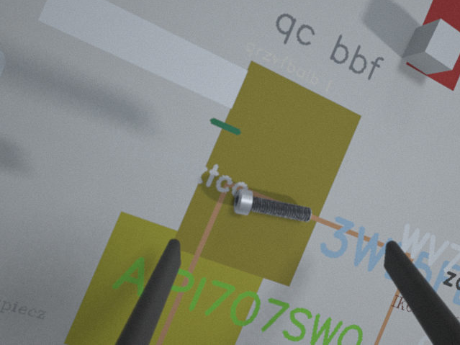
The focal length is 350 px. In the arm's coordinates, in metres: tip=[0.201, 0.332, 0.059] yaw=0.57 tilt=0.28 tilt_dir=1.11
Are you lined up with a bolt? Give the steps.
Bolt: at (269, 207)
Where the gripper would land: (254, 218)
Offset right in the image ~ 0.006 m
Offset up in the image ~ 0.009 m
Image right, in the arm's axes = (cos(yaw), sin(yaw)) = (cos(0.57), sin(0.57)) = (0.842, 0.540)
Image up, in the arm's axes = (-sin(yaw), cos(yaw)) = (-0.540, 0.842)
Move = offset right * image right + offset up * image up = 0.006 * (0.842, 0.540) + 0.009 * (-0.540, 0.842) = (0.000, 0.011) m
Target = tip + move = (0.201, 0.332) + (0.000, 0.011) = (0.201, 0.343) m
Distance to move = sqrt(0.000**2 + 0.011**2) = 0.011 m
Lined up (within 0.02 m)? 0.011 < 0.02, so yes
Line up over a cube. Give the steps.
Cube: at (434, 47)
Where the gripper would land: (254, 218)
Offset right in the image ~ 0.091 m
Offset up in the image ~ 0.090 m
Image right, in the arm's axes = (cos(yaw), sin(yaw)) = (cos(0.57), sin(0.57)) = (0.842, 0.540)
Image up, in the arm's axes = (-sin(yaw), cos(yaw)) = (-0.540, 0.842)
Move = offset right * image right + offset up * image up = 0.091 * (0.842, 0.540) + 0.090 * (-0.540, 0.842) = (0.028, 0.125) m
Target = tip + move = (0.201, 0.332) + (0.028, 0.125) = (0.229, 0.457) m
Distance to move = sqrt(0.028**2 + 0.125**2) = 0.128 m
Lined up before the move (within 0.02 m)? 0.128 >= 0.02, so no
